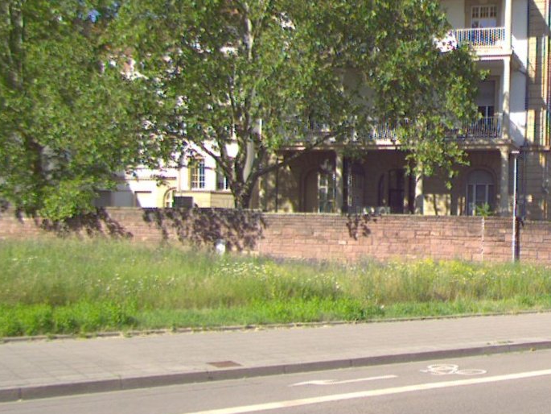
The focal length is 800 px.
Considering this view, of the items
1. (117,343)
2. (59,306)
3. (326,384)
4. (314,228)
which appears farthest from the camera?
(314,228)

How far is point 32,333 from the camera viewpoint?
11.6m

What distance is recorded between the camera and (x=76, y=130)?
30.1 metres

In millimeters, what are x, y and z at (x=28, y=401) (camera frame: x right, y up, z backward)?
(-2325, -1828, -8276)

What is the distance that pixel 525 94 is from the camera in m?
41.0

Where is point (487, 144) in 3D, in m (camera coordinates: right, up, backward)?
(10.52, 3.05, -38.85)

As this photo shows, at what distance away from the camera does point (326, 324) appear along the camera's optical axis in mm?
13586

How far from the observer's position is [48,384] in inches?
343

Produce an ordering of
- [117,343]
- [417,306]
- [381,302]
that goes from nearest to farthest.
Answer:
1. [117,343]
2. [417,306]
3. [381,302]

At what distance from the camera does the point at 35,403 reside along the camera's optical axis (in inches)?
326

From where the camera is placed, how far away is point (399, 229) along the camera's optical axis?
3040 centimetres

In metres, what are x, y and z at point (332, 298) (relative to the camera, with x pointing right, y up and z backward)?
(1.09, -1.65, -15.00)

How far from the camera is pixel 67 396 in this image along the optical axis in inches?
338

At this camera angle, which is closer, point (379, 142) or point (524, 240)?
point (524, 240)

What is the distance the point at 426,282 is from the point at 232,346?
7.73 meters

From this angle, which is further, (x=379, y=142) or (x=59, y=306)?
(x=379, y=142)

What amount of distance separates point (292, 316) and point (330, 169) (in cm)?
2991

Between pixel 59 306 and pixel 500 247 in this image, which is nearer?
pixel 59 306

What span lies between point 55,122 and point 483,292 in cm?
2040

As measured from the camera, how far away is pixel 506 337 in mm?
12418

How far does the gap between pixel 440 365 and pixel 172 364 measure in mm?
3413

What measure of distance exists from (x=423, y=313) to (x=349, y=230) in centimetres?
1647

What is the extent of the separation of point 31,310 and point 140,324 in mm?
1486
